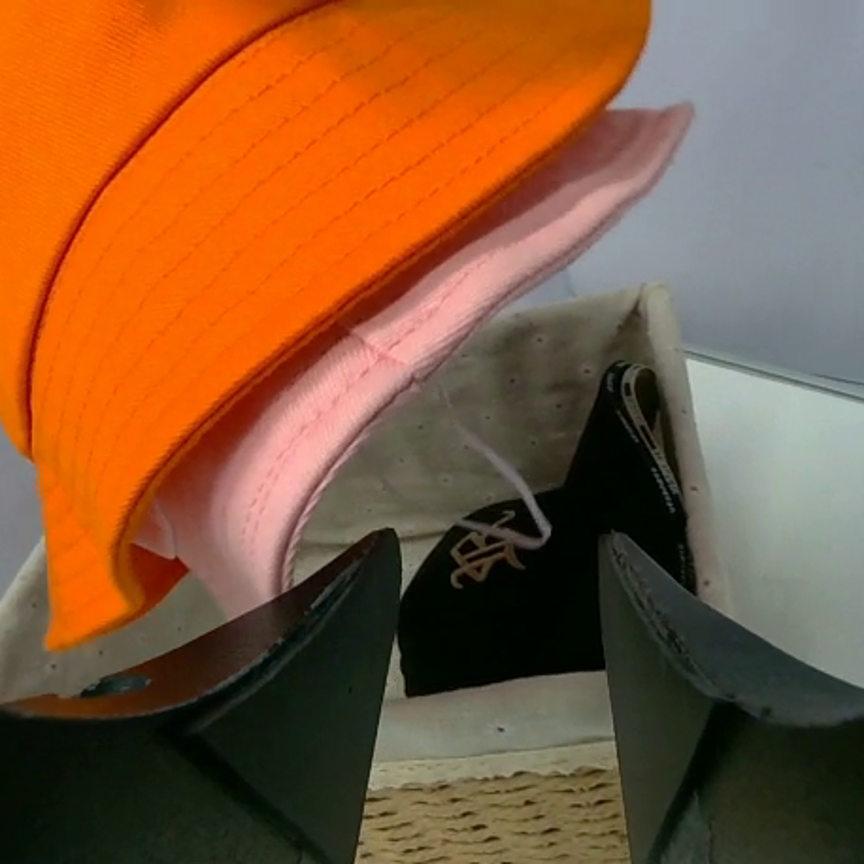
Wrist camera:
How distant is the black cap at (x=512, y=614) from the gripper fingertips in mm? Roughly is fine. Digits only.

213

